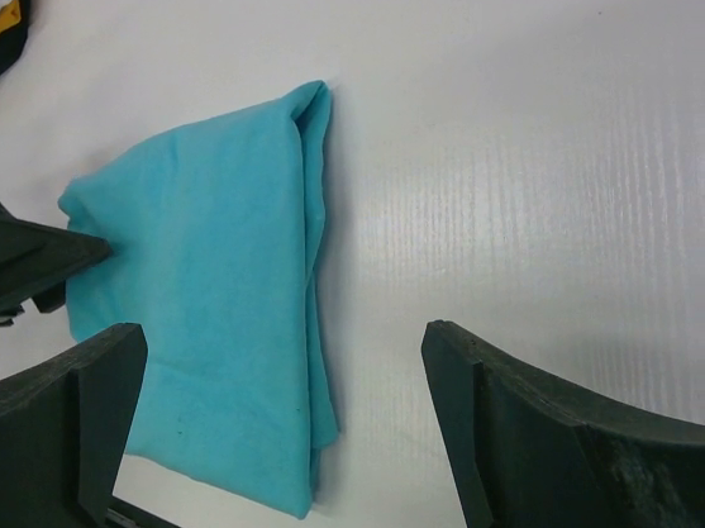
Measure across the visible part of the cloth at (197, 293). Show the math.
True size ≈ 20.9 cm
Opposite edges: (194, 124), (202, 480)
Size in pixels = sqrt((202 - 194)^2 + (480 - 124)^2) = 356 px
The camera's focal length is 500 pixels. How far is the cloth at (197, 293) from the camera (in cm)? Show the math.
Distance from the camera = focal length * true size / size in pixels = 500 * 20.9 / 356 = 29.4 cm
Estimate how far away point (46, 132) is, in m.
0.47
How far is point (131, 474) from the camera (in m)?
0.38
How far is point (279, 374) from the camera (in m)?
0.25
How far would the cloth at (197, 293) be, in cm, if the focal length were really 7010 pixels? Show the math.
Distance from the camera = focal length * true size / size in pixels = 7010 * 20.9 / 356 = 411.5 cm
